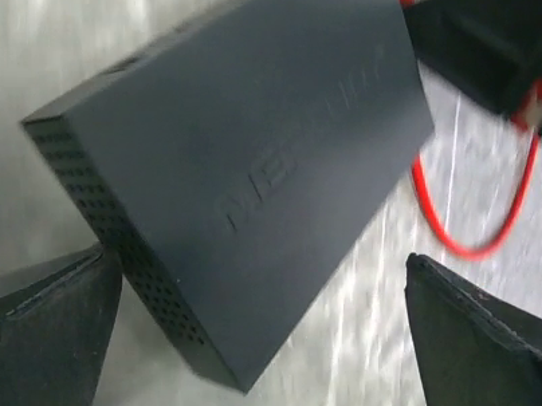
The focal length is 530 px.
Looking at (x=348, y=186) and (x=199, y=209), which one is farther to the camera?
(x=348, y=186)

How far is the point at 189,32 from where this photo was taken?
143 mm

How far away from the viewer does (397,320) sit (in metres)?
0.282

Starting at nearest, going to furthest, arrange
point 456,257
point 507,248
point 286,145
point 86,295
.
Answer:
point 86,295
point 286,145
point 456,257
point 507,248

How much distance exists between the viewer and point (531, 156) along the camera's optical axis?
1.449 feet

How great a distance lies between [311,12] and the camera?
0.178 m

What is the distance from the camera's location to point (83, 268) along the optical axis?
0.413 ft

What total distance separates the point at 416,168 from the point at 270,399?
14.9cm

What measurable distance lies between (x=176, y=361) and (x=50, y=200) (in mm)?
68

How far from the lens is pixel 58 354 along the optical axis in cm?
11.0

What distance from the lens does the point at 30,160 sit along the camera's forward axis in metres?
0.136

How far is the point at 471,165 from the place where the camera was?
1.145 ft

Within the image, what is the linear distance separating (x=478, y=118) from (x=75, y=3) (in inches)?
11.40

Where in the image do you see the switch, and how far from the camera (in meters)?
(246, 142), 0.156 meters

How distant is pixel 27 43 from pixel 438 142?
24.0cm

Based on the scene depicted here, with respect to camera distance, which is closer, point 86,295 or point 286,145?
point 86,295

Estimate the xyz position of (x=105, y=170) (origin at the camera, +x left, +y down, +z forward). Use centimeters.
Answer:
(3.8, -0.8, 12.3)

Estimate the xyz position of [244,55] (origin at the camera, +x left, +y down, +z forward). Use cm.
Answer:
(0.8, -4.4, 15.5)
